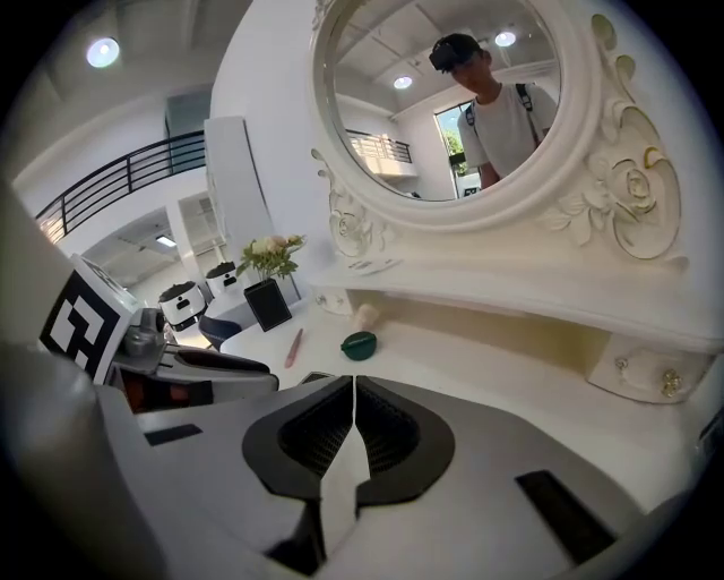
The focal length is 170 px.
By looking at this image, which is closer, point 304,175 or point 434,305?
point 434,305

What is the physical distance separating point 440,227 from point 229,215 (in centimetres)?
101.6

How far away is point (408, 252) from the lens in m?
0.33

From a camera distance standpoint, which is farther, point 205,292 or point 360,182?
point 205,292

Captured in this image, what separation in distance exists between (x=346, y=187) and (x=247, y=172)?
2.848ft

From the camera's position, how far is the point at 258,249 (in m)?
0.46

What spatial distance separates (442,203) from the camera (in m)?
0.23

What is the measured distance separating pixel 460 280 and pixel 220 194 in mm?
1125

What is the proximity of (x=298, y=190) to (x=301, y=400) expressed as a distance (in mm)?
664

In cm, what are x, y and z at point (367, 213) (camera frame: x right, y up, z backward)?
(1.5, 17.4, -36.0)

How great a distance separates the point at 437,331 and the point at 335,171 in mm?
394

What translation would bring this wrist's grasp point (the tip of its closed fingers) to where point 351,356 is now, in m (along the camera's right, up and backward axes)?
(-0.006, -0.043, -0.139)

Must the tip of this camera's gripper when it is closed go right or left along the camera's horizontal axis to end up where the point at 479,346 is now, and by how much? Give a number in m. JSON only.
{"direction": "right", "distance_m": 0.167}

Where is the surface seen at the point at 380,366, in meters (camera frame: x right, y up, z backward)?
(0.028, -0.102, -0.222)

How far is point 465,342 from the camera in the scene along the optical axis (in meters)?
0.21

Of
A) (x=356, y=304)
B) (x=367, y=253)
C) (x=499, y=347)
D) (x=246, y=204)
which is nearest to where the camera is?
(x=499, y=347)

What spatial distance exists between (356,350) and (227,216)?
0.99m

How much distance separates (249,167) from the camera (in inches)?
29.90

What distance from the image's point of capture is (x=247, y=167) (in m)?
0.75

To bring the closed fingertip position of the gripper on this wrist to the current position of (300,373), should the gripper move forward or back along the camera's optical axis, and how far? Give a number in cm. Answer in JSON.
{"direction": "forward", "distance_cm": 14.0}

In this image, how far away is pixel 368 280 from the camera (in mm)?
288

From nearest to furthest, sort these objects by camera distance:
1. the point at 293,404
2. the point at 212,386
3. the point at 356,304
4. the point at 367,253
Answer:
the point at 293,404 → the point at 212,386 → the point at 356,304 → the point at 367,253

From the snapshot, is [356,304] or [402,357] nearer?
[402,357]

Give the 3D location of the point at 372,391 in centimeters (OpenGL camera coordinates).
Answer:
(0.7, -5.4, -8.6)

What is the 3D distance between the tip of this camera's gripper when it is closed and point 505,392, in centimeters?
16.5

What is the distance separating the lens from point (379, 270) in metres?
0.31

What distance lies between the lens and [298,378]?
23.7cm
